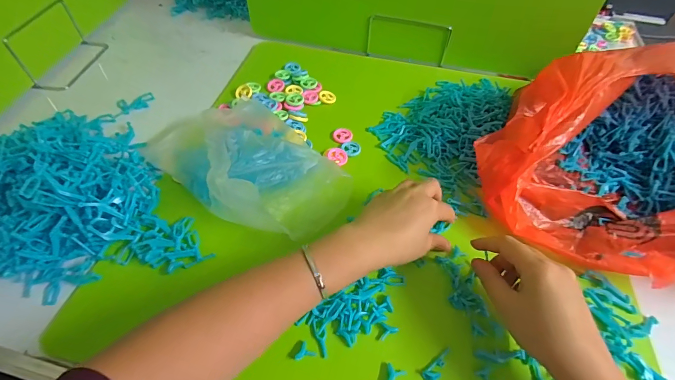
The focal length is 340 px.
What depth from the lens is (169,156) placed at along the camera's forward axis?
46.8 centimetres

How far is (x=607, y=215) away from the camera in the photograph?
1.380 ft

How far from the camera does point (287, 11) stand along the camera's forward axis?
0.654 metres

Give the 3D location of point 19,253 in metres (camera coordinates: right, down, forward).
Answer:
(-0.337, 0.068, 0.375)

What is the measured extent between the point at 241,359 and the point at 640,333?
1.290ft

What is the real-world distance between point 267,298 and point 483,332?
0.225 metres

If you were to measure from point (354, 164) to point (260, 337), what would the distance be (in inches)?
10.78

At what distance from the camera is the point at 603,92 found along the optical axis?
0.415 meters

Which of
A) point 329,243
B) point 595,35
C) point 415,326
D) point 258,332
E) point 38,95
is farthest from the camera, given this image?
point 595,35

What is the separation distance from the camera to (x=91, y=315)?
360 mm

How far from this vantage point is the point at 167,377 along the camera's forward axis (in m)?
0.233

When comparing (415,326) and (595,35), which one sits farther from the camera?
(595,35)

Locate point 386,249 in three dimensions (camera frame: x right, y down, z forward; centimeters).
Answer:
(4.8, 5.7, 33.5)

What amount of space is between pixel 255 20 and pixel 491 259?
1.913ft

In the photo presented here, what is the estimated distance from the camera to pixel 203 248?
402 millimetres

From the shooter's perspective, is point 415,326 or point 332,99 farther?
point 332,99

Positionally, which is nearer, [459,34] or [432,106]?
[432,106]

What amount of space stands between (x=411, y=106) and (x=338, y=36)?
0.275m

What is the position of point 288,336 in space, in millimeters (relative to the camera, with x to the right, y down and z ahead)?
(-49, 147, 349)

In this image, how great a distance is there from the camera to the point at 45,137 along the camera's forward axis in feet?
1.417

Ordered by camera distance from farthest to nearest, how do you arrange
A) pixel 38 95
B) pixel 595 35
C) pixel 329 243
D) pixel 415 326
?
pixel 595 35, pixel 38 95, pixel 415 326, pixel 329 243

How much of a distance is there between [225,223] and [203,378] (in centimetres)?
18.7

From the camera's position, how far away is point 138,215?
1.365ft
